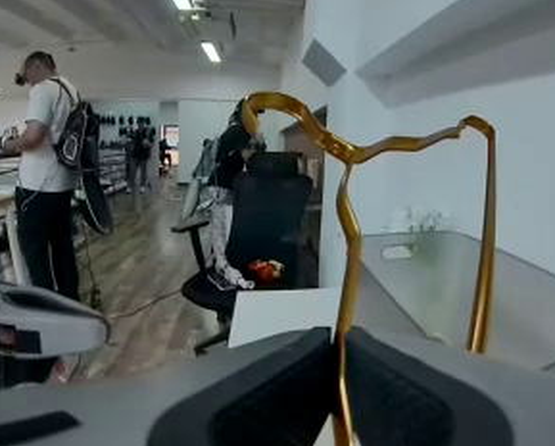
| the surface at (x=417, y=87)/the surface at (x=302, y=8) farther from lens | The surface at (x=302, y=8). |
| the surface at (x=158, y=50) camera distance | 4.6m. |
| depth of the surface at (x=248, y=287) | 1.4m. |
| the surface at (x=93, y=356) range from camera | 1.5m. |
